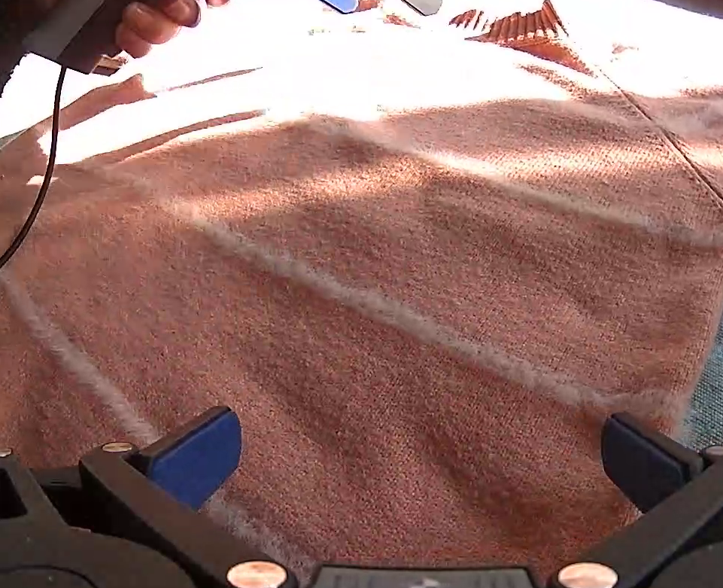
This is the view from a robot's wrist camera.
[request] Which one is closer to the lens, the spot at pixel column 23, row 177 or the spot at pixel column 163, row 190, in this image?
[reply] The spot at pixel column 163, row 190
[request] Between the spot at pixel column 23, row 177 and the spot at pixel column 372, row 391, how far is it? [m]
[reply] About 0.303 metres
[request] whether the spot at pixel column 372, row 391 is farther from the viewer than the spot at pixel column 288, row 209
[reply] No
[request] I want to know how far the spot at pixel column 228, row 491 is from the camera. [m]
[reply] About 0.165 metres
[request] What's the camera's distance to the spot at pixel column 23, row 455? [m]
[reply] About 0.182 metres
